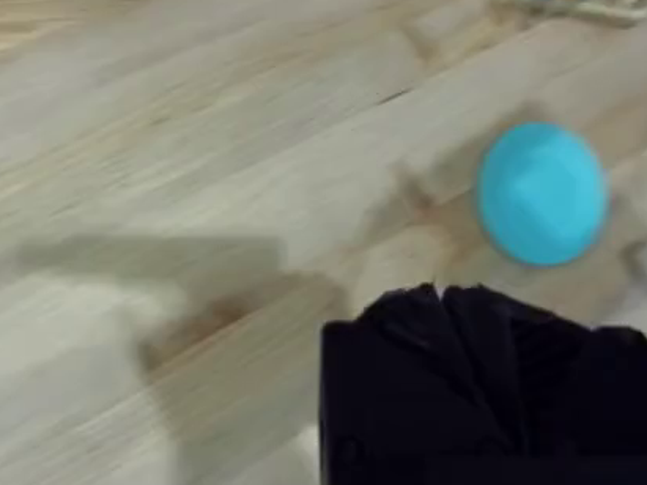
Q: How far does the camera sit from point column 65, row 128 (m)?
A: 0.376 metres
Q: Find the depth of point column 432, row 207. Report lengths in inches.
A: 17.5 inches
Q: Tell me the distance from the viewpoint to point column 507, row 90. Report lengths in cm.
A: 47.3 centimetres
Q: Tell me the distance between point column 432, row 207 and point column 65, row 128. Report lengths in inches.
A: 10.5 inches
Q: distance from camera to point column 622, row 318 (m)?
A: 0.484 metres
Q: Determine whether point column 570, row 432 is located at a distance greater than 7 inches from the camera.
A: no
